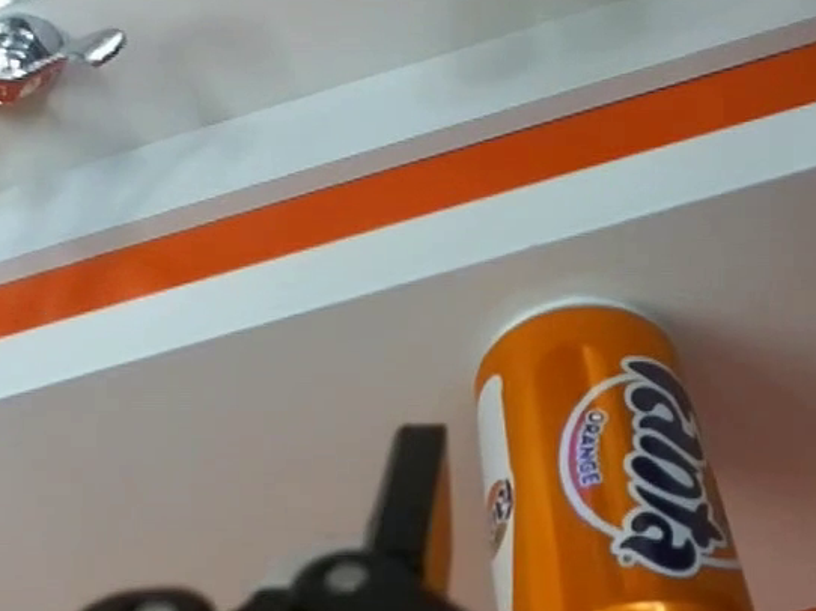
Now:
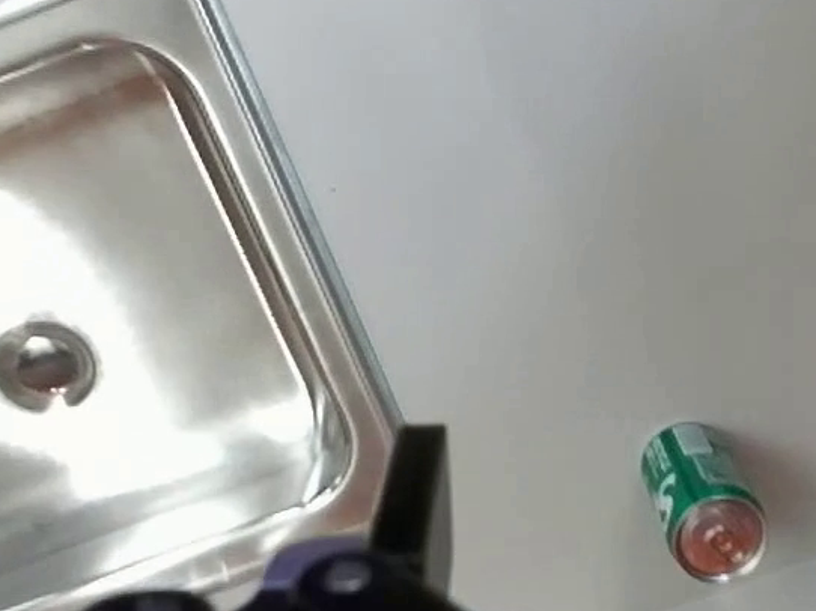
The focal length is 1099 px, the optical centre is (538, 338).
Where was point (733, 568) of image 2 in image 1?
out of view
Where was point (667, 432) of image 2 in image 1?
out of view
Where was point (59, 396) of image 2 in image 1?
out of view
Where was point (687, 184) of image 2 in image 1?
out of view
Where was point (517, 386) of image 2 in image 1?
out of view
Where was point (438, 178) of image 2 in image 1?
out of view
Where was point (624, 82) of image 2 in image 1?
out of view
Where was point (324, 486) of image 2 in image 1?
out of view
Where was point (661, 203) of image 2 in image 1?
out of view
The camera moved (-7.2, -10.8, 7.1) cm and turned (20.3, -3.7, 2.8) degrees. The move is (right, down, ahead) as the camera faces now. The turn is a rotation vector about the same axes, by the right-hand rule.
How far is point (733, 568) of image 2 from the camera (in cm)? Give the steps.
In image 1: out of view, so can't triangulate
Depth ~ 61.7 cm
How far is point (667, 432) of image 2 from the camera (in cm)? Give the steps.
In image 1: out of view, so can't triangulate
Depth ~ 68.7 cm
